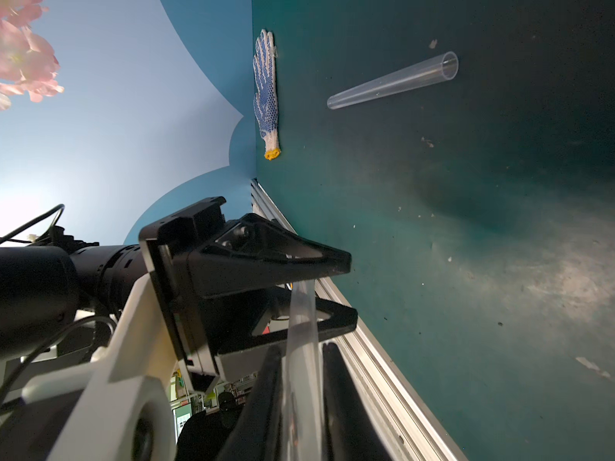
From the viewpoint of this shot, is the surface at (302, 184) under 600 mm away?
yes
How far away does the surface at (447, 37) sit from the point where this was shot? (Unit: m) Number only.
0.161
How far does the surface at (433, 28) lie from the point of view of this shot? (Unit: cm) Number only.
16.8
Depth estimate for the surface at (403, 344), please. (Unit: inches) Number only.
9.5
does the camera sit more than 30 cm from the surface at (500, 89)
no
